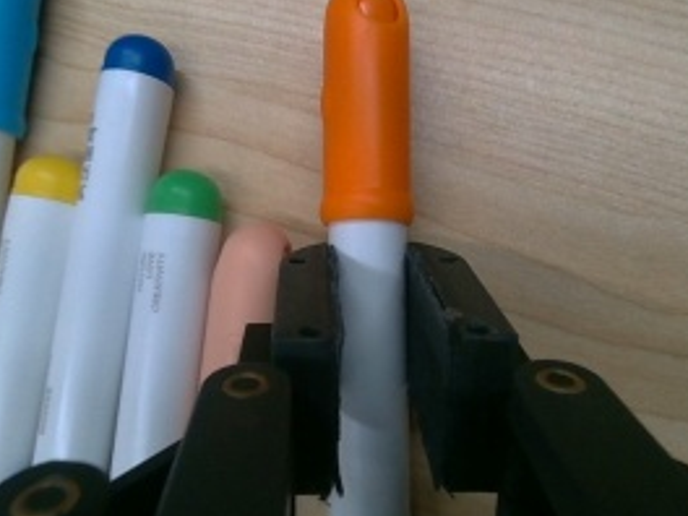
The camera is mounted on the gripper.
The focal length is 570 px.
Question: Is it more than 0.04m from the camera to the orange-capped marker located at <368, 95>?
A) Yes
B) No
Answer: A

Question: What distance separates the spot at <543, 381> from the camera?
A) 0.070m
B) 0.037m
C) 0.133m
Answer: A

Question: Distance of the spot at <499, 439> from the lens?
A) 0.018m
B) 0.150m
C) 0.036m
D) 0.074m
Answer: D

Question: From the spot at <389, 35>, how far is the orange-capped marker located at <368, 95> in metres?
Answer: 0.010m

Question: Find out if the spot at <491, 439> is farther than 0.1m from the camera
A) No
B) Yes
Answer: A

